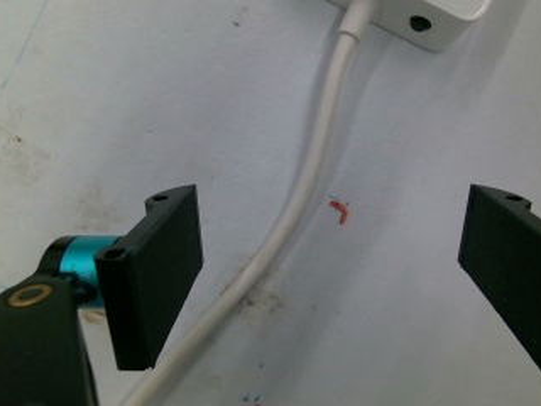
Estimate how far from the lens the spot at (22,296) is. Roughly is fine.
Roughly 7 centimetres.
how far away is the spot at (425,340) from the spot at (22,296)
Roughly is fine.
Roughly 16 centimetres.
Is distance camera to the spot at (474,261) smaller than 20 centimetres? (yes/no)
Yes.
What's the range from the camera to the spot at (354,334)? Roughly is fine.
Roughly 16 centimetres.
Can you estimate how far the spot at (354,334) is from the spot at (186,51)? Roughly is fine.
Roughly 14 centimetres.
Give the 3D distance separating the spot at (230,46) and the spot at (474,261). Roughly is fine.
Roughly 13 centimetres.
Give me the depth of the spot at (284,58). Roughly is fine.
Roughly 16 centimetres.
Camera distance of the spot at (186,51)? Roughly is fine.
Roughly 16 centimetres.
